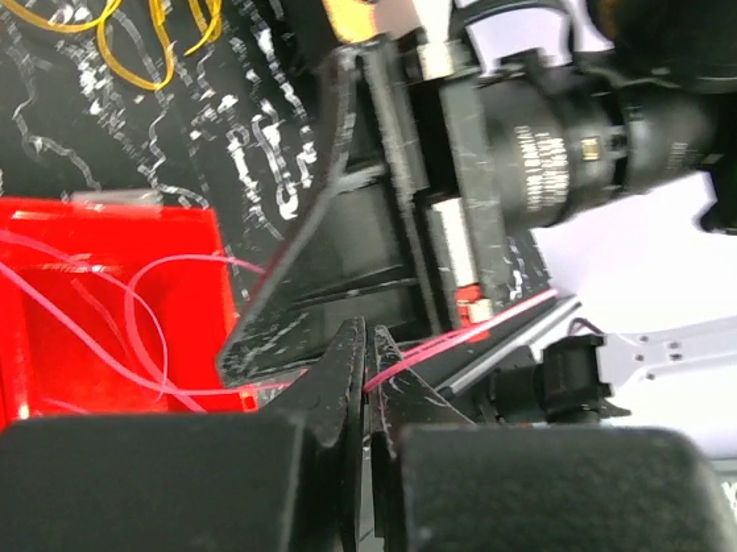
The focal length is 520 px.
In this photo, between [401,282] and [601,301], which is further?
[601,301]

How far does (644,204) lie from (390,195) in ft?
2.232

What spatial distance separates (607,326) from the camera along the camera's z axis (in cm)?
81.3

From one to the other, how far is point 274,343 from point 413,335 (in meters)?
0.050

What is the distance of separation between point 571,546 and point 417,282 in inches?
5.60

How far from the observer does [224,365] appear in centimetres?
18.3

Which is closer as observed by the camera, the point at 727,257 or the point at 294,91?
the point at 294,91

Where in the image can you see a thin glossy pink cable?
(462, 340)

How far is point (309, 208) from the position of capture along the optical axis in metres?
0.171

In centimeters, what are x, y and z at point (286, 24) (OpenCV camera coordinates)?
(-8.8, -27.0, 54.8)

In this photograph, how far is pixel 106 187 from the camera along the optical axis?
36.6cm

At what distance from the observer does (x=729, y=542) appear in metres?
0.030

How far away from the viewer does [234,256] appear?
0.418 meters

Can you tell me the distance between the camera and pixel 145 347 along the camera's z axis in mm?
349

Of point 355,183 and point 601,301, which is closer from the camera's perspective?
point 355,183

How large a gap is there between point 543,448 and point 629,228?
0.802 meters

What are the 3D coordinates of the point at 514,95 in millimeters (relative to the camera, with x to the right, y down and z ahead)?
(50, -61, 172)

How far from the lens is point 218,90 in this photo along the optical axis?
0.459 m
